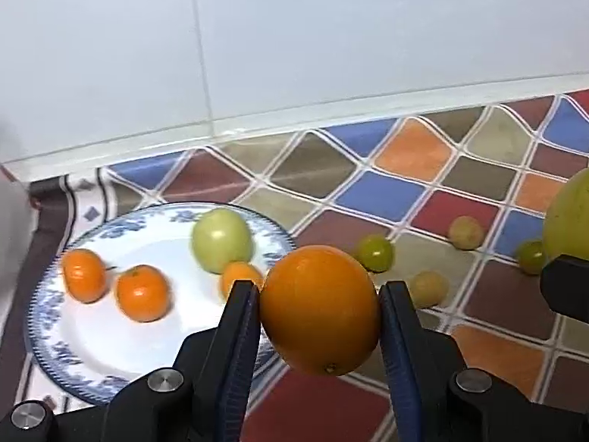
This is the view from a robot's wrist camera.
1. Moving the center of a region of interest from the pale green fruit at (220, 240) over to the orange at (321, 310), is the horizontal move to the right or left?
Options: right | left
right
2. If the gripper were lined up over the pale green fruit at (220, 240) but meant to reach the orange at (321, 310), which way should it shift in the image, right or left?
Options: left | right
right
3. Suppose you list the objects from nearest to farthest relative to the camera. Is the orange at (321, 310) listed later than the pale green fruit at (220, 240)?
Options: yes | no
no
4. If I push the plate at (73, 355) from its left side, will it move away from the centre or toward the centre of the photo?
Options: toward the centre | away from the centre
toward the centre
